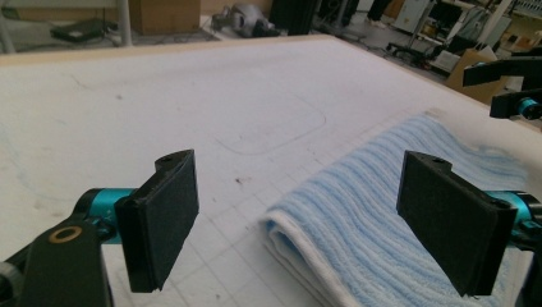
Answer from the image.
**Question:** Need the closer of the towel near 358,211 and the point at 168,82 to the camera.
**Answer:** towel near 358,211

